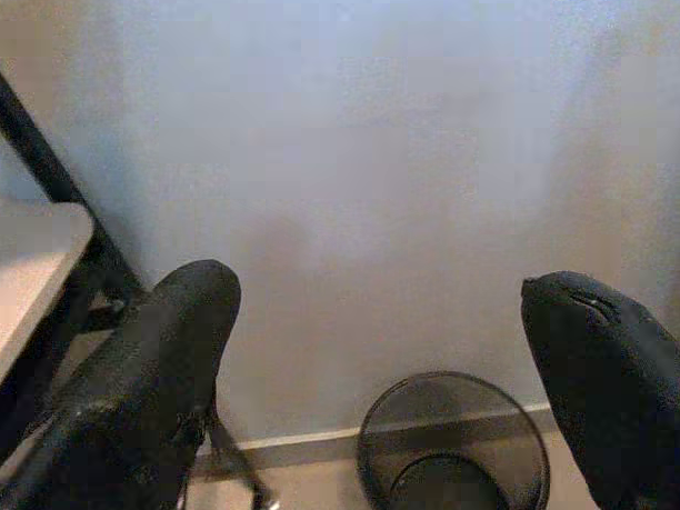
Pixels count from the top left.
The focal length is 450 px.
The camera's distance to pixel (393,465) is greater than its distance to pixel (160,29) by 45.0cm.
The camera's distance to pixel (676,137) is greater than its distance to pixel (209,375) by 37.1cm.
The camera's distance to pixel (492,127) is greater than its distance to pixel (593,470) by 36.7cm.
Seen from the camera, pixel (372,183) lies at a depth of 48.2cm.
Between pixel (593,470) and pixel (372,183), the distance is 42.3cm.
